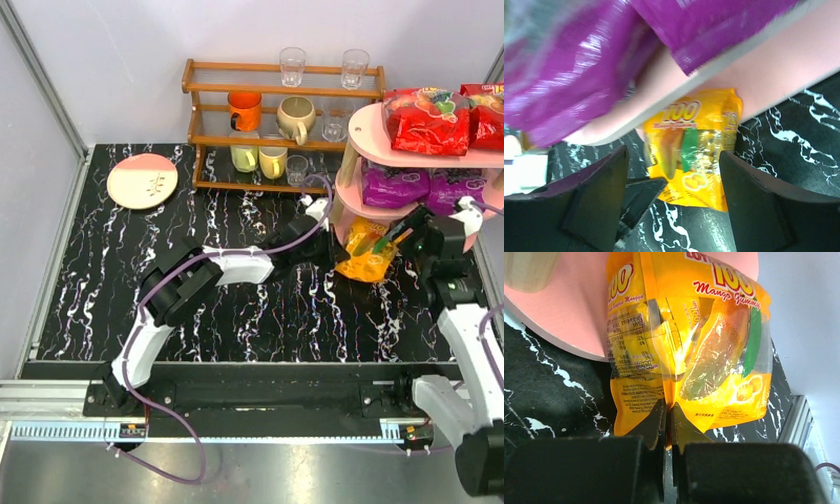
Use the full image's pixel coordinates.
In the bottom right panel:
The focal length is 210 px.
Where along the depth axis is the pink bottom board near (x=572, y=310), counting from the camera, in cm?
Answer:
Roughly 14.2 centimeters.
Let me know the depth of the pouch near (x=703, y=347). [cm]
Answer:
It's roughly 13.5 centimeters from the lens.
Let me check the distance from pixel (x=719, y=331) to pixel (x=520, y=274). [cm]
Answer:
Approximately 11.9 centimeters.
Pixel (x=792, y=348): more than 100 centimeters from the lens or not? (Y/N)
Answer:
N
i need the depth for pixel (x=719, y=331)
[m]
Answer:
Its depth is about 0.137 meters.
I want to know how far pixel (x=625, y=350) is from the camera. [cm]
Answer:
It's about 13.6 centimeters away.
